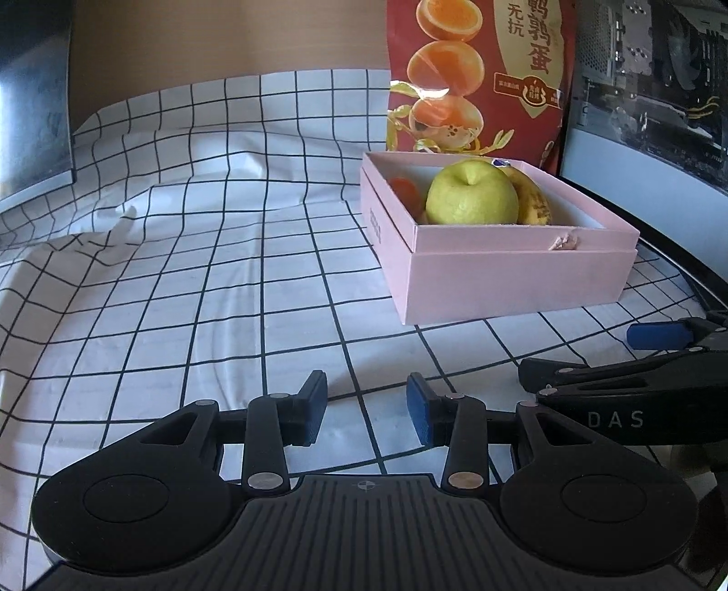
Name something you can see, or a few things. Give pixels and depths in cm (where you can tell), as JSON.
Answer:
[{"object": "cloth", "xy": [205, 273], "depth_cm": 26.0}, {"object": "pink box", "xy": [519, 268], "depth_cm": 19.9}, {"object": "banana", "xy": [530, 196], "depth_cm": 20.5}, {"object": "green apple", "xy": [473, 193], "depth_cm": 18.0}, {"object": "computer case", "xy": [651, 91]}, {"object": "dark screen", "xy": [32, 114]}]

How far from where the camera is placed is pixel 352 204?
0.38 m

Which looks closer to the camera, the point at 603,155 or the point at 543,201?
the point at 543,201

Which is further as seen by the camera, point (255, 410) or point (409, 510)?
point (255, 410)

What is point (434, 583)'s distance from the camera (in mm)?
36

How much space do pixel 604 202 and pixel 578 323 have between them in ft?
0.86

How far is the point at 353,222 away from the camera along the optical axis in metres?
0.34

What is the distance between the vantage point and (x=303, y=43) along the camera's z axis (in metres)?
0.34

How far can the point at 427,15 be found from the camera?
0.900 ft

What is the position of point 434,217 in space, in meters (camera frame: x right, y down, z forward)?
(0.041, -0.049, 0.197)

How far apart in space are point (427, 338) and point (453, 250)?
2.19 inches

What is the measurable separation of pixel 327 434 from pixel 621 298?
0.894ft

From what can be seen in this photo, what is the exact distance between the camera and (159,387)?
6.42 inches

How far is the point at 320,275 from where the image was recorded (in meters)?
0.26

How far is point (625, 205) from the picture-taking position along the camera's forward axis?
0.33 metres

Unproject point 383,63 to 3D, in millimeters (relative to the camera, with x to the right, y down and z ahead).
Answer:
(25, -318, 378)

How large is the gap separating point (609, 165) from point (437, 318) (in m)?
0.36

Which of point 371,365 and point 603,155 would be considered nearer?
point 371,365
